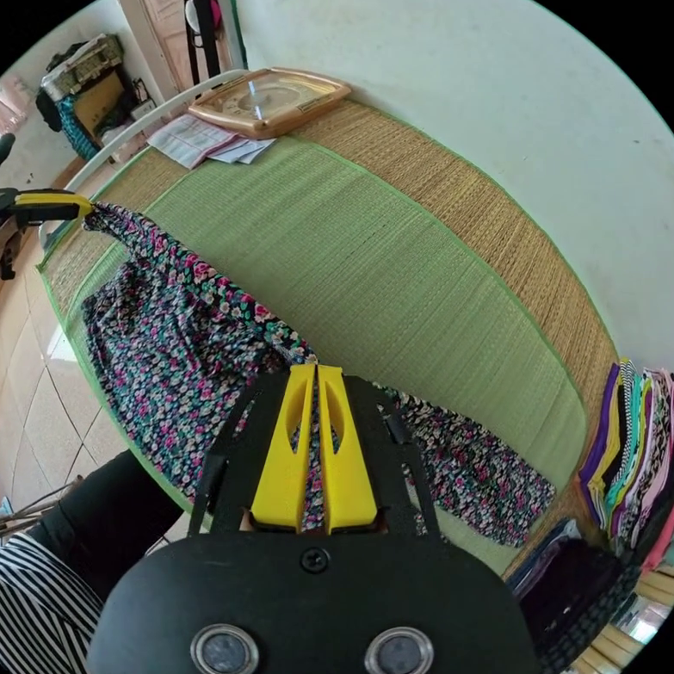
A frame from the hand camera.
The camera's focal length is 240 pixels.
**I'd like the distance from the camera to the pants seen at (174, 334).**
I'd say 461 mm.

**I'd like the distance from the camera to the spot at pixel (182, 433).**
I'd say 419 mm.

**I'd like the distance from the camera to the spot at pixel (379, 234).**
I'd say 574 mm.

